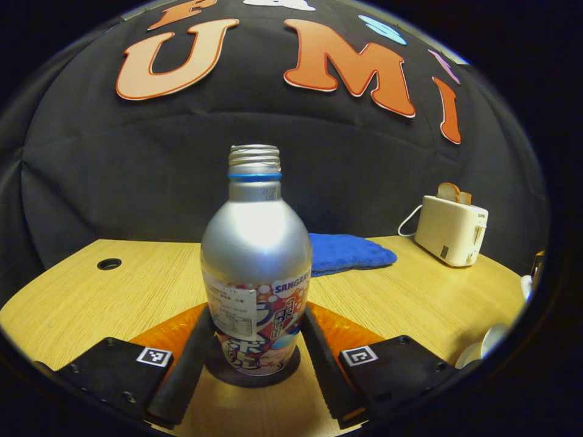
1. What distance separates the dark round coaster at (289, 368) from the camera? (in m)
0.120 m
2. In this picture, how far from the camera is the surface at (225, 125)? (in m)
0.326 m
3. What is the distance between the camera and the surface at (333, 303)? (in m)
0.236 m
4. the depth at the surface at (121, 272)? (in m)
0.222 m
